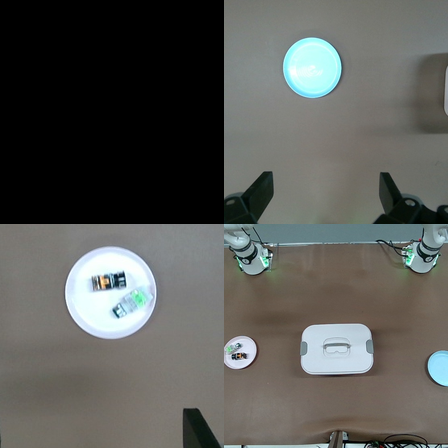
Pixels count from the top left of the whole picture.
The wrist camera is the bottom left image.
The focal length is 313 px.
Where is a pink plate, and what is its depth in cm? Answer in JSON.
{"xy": [86, 318], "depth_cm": 64.3}
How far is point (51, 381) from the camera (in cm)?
65.9
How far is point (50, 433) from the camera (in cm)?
66.4
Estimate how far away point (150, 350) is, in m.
0.651
